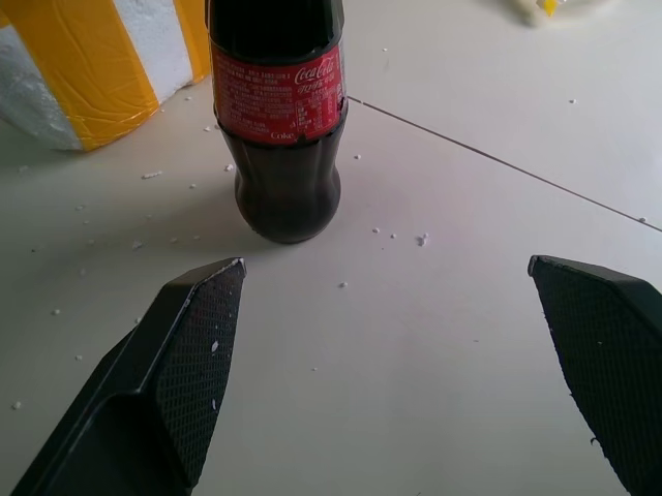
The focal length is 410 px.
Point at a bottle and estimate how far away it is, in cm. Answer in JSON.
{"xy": [276, 51], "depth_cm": 13.2}
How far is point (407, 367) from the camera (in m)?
0.189
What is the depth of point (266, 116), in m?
0.150
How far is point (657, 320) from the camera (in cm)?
6.5
